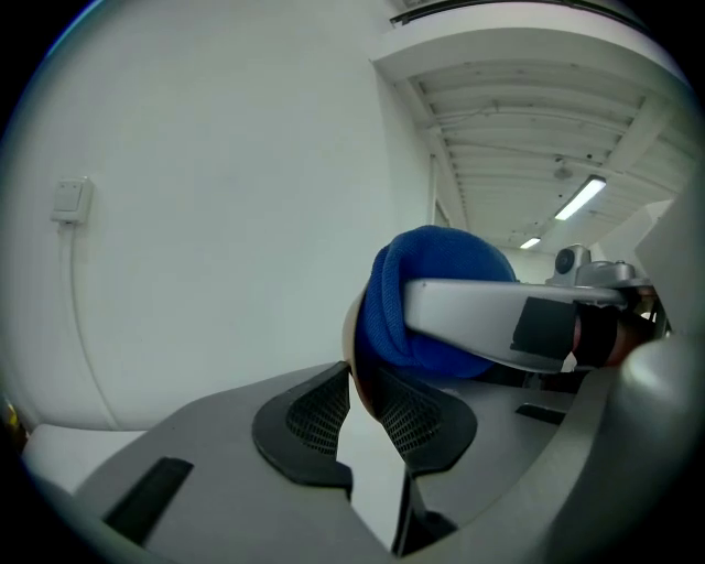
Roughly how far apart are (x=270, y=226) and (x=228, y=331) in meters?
0.304

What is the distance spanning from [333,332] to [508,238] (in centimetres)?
503.5

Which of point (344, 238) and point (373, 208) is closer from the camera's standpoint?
point (344, 238)

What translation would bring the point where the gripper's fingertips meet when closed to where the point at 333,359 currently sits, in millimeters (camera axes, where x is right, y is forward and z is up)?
(-111, 606, -306)

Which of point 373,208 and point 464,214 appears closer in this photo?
point 373,208

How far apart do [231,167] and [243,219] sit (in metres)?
0.135

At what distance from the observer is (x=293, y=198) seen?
17.88 inches

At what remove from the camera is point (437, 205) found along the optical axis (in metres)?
2.262

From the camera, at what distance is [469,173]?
67.77 inches

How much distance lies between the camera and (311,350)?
0.607m

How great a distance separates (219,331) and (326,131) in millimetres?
724

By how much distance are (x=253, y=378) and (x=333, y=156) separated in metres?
0.806

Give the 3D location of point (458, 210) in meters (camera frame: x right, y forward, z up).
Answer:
(1.984, 2.781, 1.353)

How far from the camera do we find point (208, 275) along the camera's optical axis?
0.316 meters

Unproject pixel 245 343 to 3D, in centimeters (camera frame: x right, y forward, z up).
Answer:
(-31.2, 40.5, -17.6)

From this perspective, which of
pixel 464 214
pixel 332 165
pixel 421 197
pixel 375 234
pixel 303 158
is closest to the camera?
pixel 303 158

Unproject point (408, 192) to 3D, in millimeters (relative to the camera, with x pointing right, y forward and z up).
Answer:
(369, 1068, 628)

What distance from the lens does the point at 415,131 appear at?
3.504ft

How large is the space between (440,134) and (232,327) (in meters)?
2.110

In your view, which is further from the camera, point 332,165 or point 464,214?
point 464,214

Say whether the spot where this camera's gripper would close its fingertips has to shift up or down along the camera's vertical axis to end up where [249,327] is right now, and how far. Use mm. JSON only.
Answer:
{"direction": "down", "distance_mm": 78}

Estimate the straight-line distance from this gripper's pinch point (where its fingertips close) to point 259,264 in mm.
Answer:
418

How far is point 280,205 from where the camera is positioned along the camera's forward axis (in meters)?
0.428

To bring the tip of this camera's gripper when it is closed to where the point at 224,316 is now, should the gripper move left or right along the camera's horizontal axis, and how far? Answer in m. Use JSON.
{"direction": "left", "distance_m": 0.342}

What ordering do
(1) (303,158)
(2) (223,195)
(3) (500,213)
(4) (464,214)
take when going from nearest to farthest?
(2) (223,195)
(1) (303,158)
(3) (500,213)
(4) (464,214)

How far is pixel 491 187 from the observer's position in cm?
184.4

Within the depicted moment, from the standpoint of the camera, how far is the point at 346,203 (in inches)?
24.74
